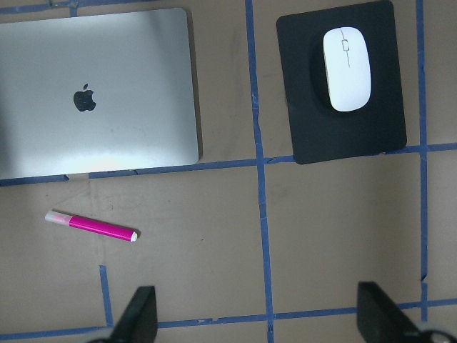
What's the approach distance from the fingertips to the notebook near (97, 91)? 0.321 meters more.
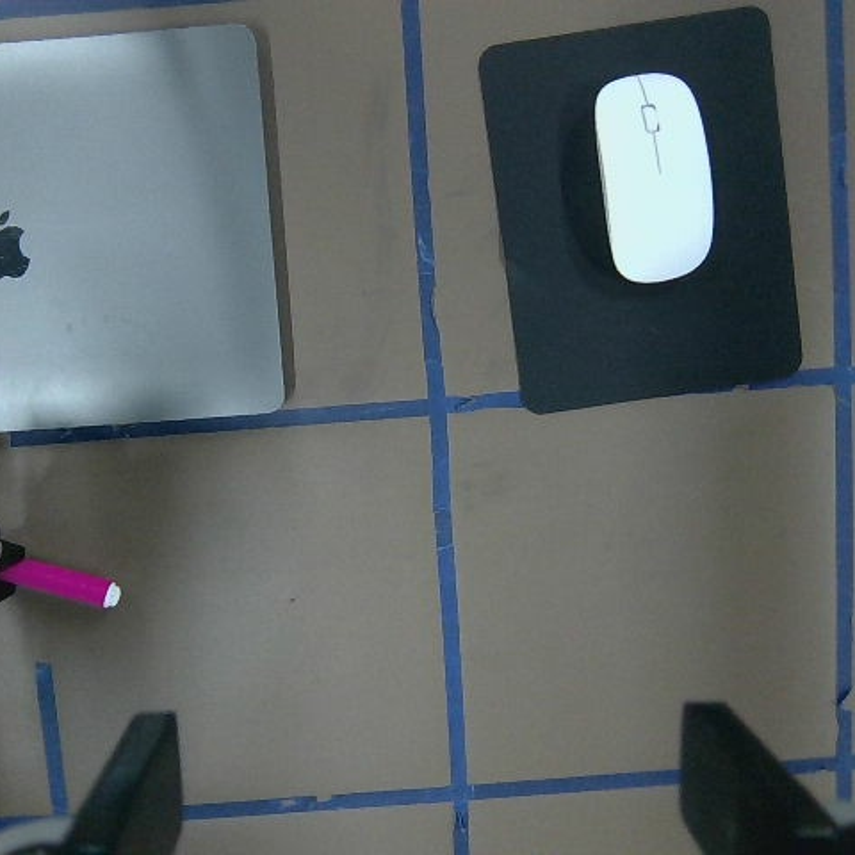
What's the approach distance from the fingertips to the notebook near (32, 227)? 0.322 meters more.
